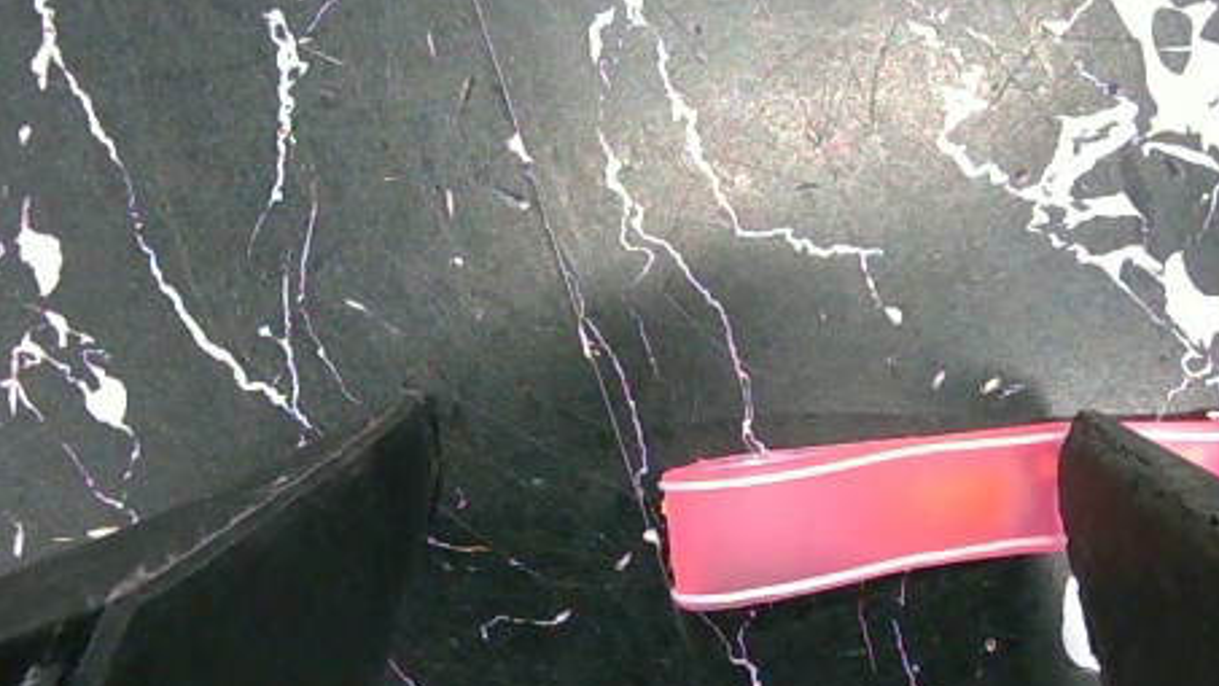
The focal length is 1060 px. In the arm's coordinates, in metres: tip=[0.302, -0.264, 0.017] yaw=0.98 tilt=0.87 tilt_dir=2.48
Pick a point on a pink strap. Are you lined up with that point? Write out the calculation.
Pink strap: pixel (908, 509)
Spot straight below the gripper: (738, 433)
Error right in the picture ~ 0.022 m
Error up in the picture ~ -0.010 m
Picture right, in the arm's axes = (cos(yaw), sin(yaw)) = (cos(0.98), sin(0.98)) = (0.557, 0.830)
Picture up, in the arm's axes = (-sin(yaw), cos(yaw)) = (-0.830, 0.557)
Move = error right * picture right + error up * picture up = 0.022 * (0.557, 0.830) + (-0.010) * (-0.830, 0.557) = (0.021, 0.013) m
New position = tip + move = (0.302, -0.264) + (0.021, 0.013) = (0.323, -0.251) m
Length of the move = sqrt(0.021**2 + 0.013**2) = 0.025 m
Lined up (within 0.02 m)? 0.025 >= 0.02, so no
